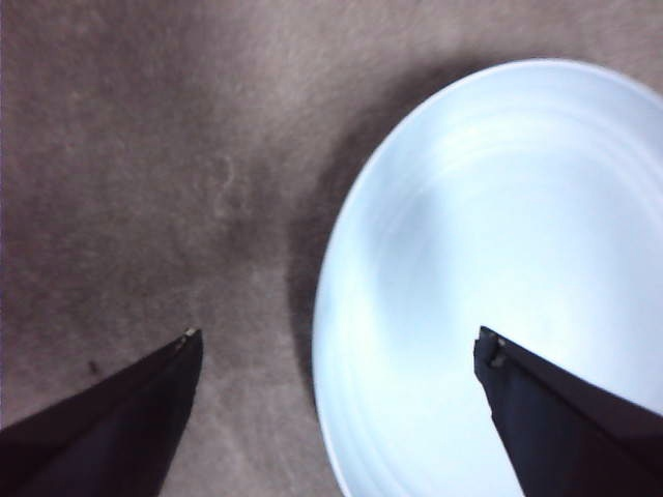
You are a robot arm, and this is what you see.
In a straight line, how far is the plate at (498,269) from the fingertips in centimeters? Number only.
8.9
